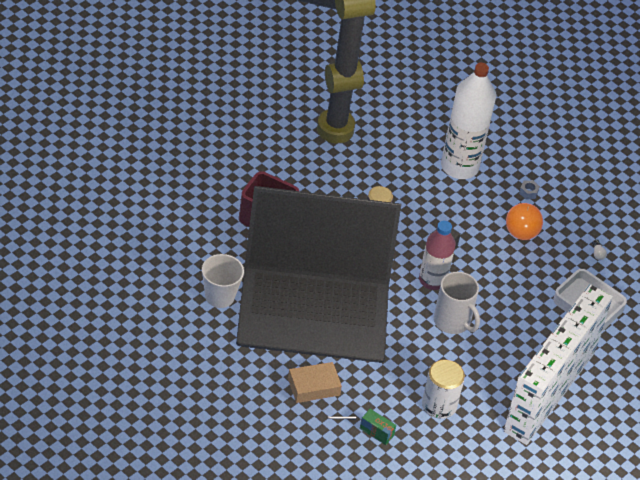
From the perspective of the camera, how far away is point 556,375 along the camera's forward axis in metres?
4.771

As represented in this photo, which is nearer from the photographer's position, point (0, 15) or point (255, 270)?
point (255, 270)

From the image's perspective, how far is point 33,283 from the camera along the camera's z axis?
499.9cm

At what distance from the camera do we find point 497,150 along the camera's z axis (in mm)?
5398

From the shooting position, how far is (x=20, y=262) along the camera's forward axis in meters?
5.032

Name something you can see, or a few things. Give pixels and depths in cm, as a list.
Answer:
- box (314, 382): 486.6 cm

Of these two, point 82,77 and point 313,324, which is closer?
point 313,324

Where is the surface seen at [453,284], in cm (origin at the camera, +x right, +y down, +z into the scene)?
(28.3, 9.4, 502.7)

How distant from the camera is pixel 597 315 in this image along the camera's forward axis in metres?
4.860

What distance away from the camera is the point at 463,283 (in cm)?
502.2

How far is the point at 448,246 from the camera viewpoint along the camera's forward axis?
16.447 ft

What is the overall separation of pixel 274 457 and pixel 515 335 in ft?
2.044

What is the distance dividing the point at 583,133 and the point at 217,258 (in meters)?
0.988

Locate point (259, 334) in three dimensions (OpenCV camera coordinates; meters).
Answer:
(-0.126, 0.197, 4.959)

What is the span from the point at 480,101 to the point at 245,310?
2.272 feet

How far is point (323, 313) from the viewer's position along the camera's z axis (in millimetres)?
5015

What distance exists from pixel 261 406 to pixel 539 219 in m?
0.787
